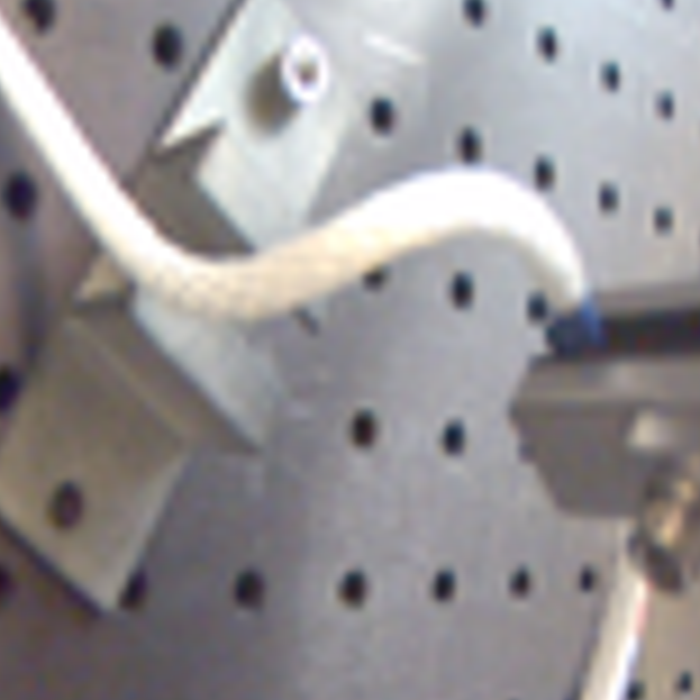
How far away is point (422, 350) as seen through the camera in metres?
0.197

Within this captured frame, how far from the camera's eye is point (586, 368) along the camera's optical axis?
125mm

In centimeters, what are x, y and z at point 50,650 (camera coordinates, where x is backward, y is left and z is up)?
(-15.1, 5.0, -3.7)

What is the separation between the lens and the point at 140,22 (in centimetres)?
16.0

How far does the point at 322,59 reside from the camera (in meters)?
0.173

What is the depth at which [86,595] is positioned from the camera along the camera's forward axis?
0.152 m

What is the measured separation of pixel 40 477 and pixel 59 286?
0.024 metres

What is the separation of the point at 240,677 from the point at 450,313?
0.236 feet

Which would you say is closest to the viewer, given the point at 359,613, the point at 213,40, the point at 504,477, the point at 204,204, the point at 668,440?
the point at 668,440

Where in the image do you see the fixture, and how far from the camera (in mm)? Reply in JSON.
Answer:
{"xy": [150, 377], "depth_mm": 147}

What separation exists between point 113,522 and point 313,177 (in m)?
0.060

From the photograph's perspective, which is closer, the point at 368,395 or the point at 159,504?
the point at 159,504

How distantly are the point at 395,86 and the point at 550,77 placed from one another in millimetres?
48

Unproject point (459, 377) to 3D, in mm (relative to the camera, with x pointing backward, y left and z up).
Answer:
(-203, -23, -4)

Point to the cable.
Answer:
(313,259)

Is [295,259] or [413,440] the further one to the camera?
[413,440]

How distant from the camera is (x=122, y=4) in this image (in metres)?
0.158

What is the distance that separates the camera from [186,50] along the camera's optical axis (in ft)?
0.544

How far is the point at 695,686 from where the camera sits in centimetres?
26.0
